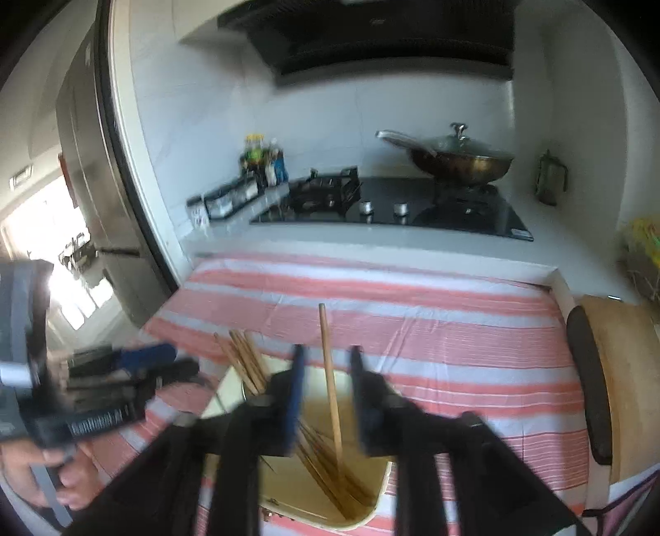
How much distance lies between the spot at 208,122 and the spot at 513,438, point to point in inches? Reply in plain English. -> Close to 45.8in.
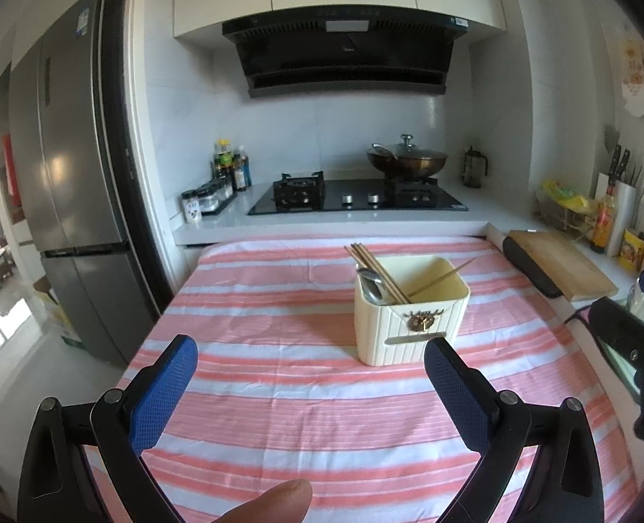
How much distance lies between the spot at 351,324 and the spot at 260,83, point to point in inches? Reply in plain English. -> Close to 41.8in.
